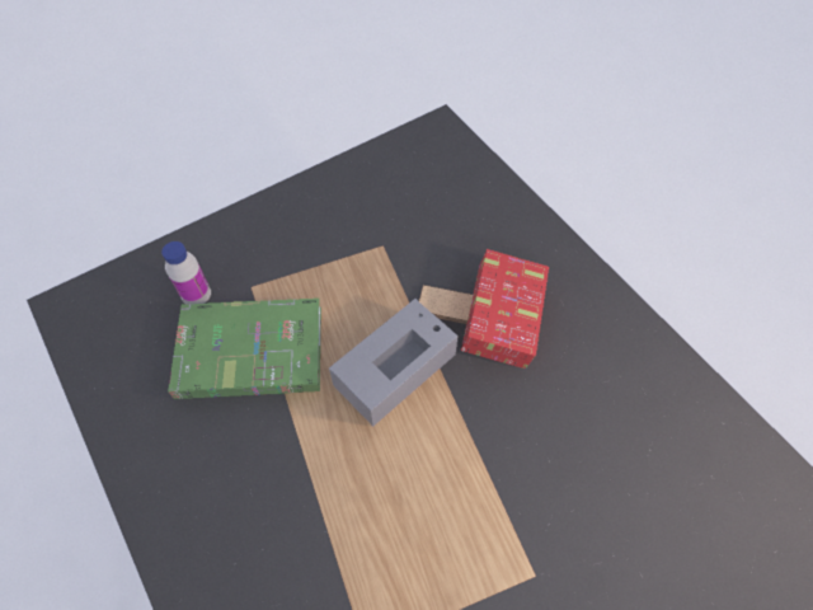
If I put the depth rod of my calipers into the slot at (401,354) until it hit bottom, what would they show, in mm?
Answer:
30 millimeters.
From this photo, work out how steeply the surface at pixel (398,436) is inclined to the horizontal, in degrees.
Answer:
0°.
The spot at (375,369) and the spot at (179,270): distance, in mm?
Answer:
300 millimeters.
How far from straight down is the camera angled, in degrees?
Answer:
32°.
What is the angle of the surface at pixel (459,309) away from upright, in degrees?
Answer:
90°.
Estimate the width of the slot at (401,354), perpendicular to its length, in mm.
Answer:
36 millimeters.
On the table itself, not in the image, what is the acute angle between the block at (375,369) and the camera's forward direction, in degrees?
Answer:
47°.
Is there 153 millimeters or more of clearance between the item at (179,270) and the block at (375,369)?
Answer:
Yep.
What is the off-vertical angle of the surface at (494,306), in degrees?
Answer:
81°.
